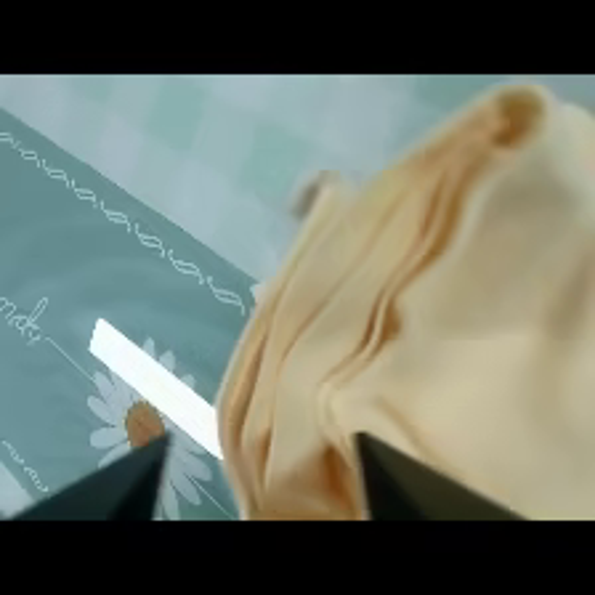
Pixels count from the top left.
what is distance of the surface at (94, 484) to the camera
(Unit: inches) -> approx. 5.9 inches
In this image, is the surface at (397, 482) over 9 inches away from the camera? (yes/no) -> no
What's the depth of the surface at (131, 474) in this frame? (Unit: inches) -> approx. 6.2 inches
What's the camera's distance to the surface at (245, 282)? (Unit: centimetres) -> approx. 37.2 centimetres
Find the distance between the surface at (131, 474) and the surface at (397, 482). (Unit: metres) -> approx. 0.069 metres
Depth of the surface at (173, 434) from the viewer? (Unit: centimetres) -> approx. 42.6 centimetres
